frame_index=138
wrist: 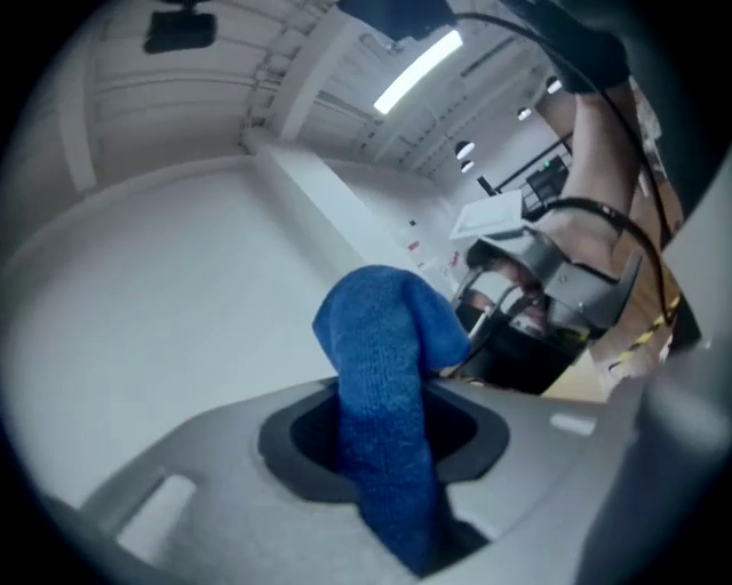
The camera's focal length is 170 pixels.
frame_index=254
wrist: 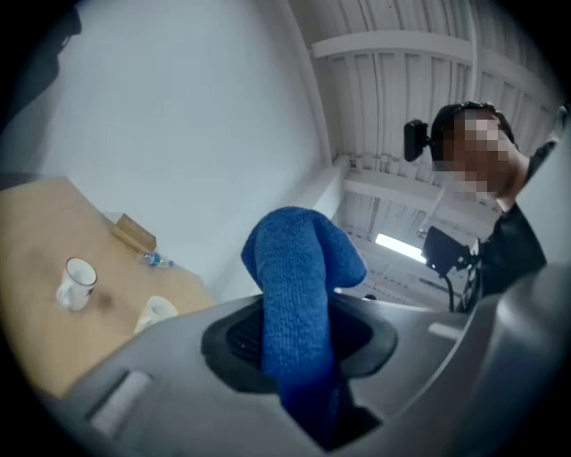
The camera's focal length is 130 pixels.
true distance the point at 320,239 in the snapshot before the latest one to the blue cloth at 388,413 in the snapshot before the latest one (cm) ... 124.6
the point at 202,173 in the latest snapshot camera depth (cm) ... 68.8
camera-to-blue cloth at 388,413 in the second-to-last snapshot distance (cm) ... 7.1
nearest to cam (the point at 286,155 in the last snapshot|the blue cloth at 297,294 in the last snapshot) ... blue cloth at 297,294 in the last snapshot
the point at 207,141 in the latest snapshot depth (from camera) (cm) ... 63.6
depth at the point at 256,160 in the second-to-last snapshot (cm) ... 110.8
